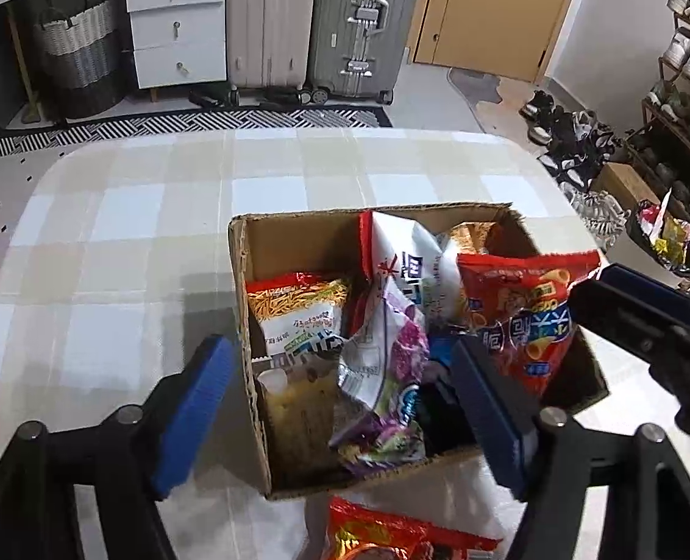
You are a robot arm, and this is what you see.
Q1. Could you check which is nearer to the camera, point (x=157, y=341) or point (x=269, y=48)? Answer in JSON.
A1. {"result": "point (x=157, y=341)"}

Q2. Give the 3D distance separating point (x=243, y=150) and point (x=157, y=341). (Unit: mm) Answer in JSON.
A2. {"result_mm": 275}

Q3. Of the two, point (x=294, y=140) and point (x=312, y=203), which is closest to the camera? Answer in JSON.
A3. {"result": "point (x=312, y=203)"}

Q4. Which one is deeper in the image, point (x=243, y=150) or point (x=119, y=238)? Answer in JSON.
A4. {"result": "point (x=243, y=150)"}

